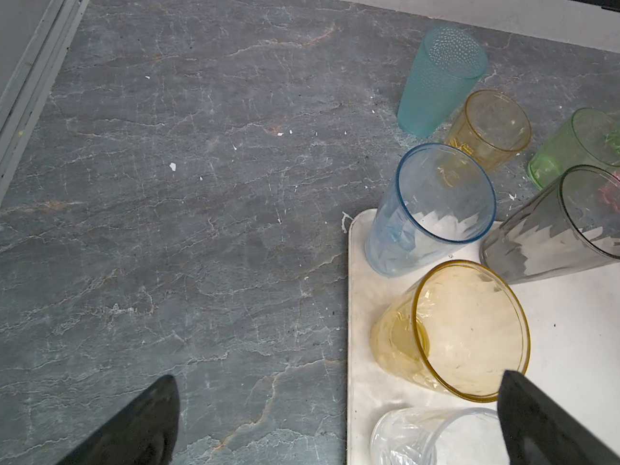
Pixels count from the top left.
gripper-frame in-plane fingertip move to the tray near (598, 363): 30.0 cm right, then 22.4 cm down
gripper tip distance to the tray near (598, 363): 42.1 cm
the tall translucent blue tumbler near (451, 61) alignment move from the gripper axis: 13.1 cm right, then 6.7 cm up
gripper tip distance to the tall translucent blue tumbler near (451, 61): 36.7 cm
